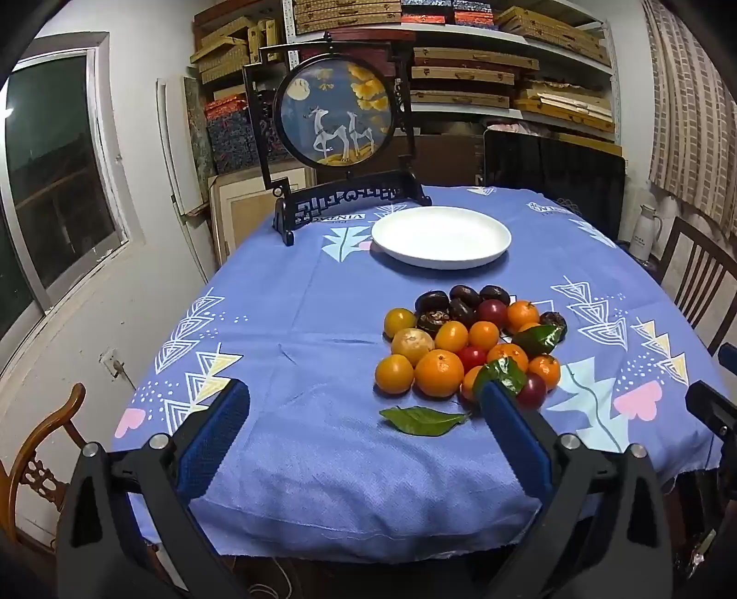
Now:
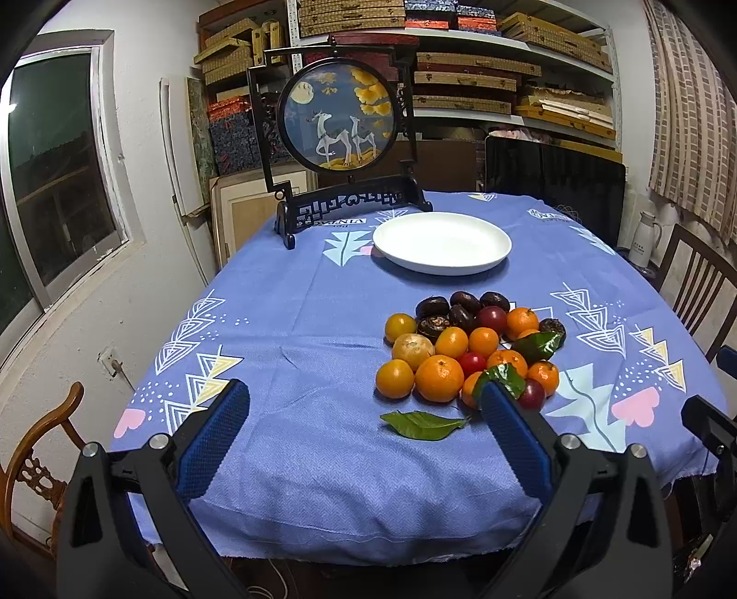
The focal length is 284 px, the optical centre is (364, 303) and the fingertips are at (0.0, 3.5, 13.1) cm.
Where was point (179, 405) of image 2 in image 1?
[179, 404]
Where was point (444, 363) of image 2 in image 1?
[443, 357]
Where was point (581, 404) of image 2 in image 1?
[583, 398]
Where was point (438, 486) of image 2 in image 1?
[439, 483]
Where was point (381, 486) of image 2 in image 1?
[381, 483]
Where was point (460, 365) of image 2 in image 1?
[460, 359]
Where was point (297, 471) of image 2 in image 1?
[297, 469]
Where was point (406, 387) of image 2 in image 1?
[406, 382]
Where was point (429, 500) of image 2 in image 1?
[429, 497]
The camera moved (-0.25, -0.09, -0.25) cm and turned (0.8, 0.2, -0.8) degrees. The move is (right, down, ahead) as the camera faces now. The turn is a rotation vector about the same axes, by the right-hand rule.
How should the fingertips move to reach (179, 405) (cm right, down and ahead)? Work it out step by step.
Same point in image 1: (179, 404)
Lens distortion: too large to triangulate
Depth by eye: about 25.1 cm
Right of the camera: about -20.6 cm
Down from the camera: about 11.3 cm
Offset = (right, down, depth) - fingertips = (-20.6, 11.3, 25.1) - (0.0, 3.5, 13.1) = (-20.6, 7.8, 12.0) cm
If I closed now, would that point be between the fingertips? no
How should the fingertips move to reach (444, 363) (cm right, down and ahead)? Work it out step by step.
Same point in image 1: (443, 357)
Lens distortion: small
Corrected for the turn = (443, 357) rotated by (-0.8, -0.2, 0.8) degrees = (441, 362)
Shift in x = 441 - 444 = -3 px, too small to triangulate
Depth by eye: about 25.1 cm
Right of the camera: about 7.3 cm
Down from the camera: about 5.5 cm
Offset = (right, down, depth) - fingertips = (7.3, 5.5, 25.1) - (0.0, 3.5, 13.1) = (7.3, 2.0, 12.0) cm
If I closed now, would that point be between the fingertips? no
